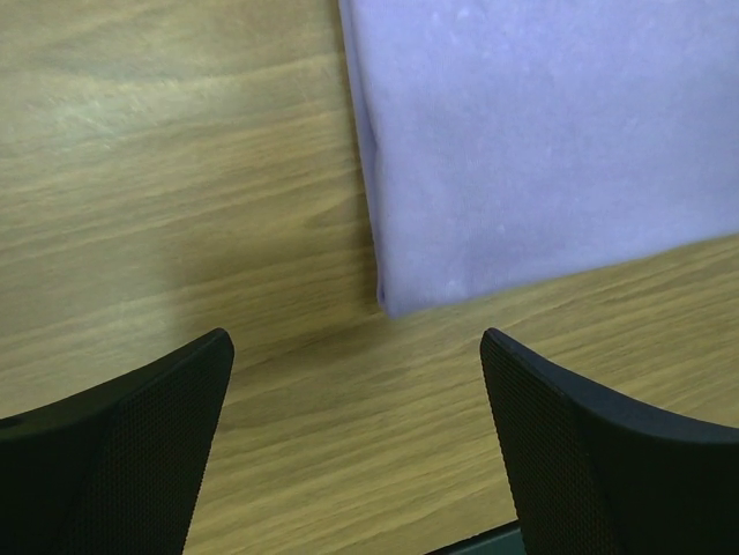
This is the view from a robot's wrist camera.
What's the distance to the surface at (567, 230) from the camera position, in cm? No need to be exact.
18 centimeters
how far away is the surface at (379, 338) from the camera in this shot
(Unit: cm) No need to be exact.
19 centimeters
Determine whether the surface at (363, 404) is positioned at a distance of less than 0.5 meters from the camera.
yep
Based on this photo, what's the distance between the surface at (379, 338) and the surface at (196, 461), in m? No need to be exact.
0.09 meters
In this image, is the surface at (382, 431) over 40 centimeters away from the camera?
nope
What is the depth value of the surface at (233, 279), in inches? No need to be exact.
7 inches
